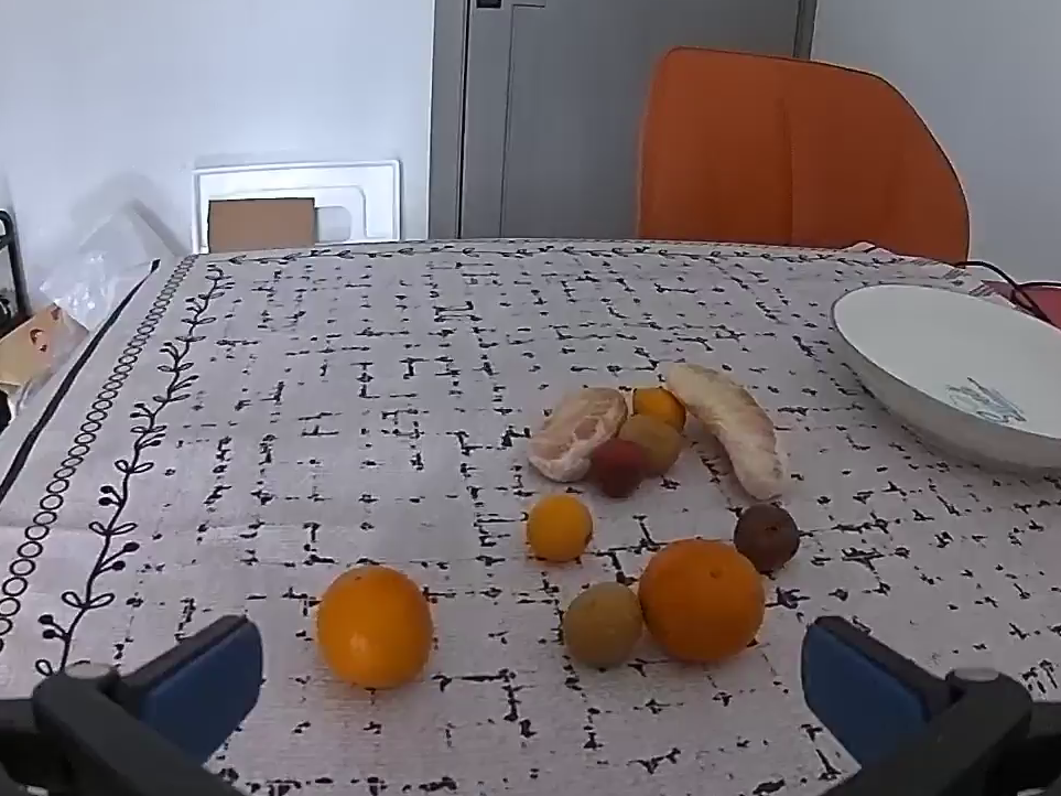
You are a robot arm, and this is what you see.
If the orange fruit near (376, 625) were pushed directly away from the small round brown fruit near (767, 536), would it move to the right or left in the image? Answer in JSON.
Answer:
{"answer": "left"}
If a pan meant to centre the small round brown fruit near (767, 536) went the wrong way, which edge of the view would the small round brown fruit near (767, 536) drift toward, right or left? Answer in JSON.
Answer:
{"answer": "right"}
